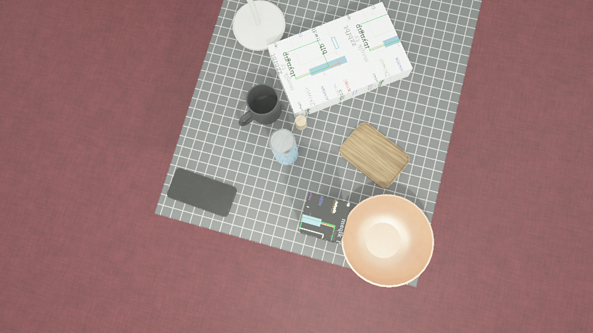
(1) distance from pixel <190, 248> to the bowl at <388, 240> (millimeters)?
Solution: about 921 mm
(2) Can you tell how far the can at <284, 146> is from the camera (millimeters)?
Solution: about 904 mm
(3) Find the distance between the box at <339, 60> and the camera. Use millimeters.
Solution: about 1016 mm
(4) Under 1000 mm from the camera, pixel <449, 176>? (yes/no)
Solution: no
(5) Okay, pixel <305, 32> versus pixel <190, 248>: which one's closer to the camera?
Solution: pixel <305, 32>
